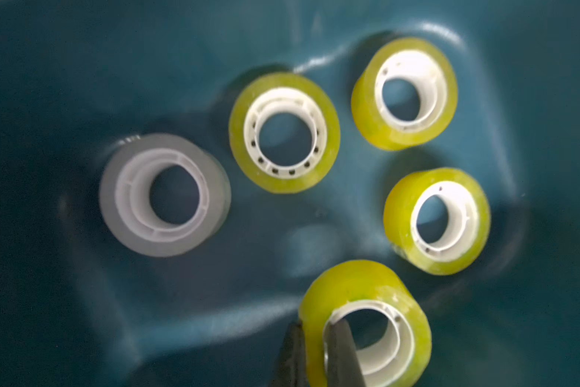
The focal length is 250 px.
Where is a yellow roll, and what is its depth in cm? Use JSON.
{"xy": [410, 59], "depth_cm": 11.6}
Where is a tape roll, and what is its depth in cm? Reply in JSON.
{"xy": [140, 160], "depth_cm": 10.0}
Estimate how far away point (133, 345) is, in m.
0.116
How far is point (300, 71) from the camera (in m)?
0.122
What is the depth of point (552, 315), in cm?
10.7
